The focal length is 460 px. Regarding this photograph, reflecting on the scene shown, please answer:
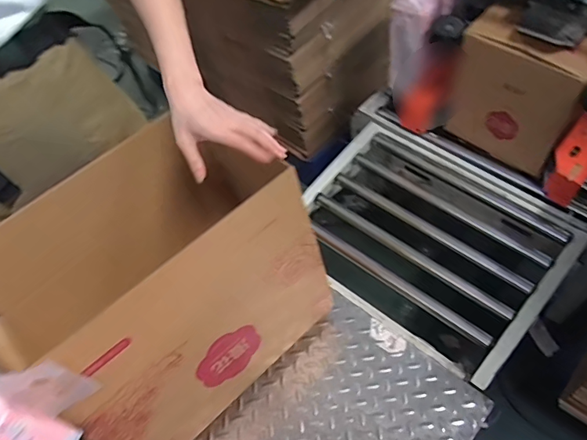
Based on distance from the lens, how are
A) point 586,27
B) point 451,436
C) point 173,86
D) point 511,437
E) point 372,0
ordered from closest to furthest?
point 173,86 < point 451,436 < point 586,27 < point 511,437 < point 372,0

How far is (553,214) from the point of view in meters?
0.996

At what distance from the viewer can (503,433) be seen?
45.61 inches

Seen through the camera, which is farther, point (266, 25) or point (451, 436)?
point (266, 25)

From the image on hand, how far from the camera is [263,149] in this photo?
63.1 cm

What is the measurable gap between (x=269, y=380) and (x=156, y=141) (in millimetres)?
496

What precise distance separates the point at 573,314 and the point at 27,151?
4.494 feet

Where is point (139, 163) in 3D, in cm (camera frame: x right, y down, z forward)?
(-26.3, -9.4, 83.2)

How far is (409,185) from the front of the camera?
1100 mm

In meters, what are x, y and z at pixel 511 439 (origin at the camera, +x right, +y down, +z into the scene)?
(0.602, 0.602, 1.149)

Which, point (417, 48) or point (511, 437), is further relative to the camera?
point (511, 437)

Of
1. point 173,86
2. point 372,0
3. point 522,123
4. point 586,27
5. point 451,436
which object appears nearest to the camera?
point 173,86

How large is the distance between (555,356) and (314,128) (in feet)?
3.513

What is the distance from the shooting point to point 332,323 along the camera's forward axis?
94.9 centimetres

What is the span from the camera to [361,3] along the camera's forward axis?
4.371ft

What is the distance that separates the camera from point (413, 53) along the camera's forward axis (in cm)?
106.1

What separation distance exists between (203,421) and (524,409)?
0.898 meters

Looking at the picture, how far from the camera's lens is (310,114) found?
1585 millimetres

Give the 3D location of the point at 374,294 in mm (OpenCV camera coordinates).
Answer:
(260, 238, 1407)

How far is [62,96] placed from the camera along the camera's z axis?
69.0 centimetres

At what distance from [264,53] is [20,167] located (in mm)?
804

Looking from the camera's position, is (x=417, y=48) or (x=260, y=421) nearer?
(x=260, y=421)

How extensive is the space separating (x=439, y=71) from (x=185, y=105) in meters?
0.655
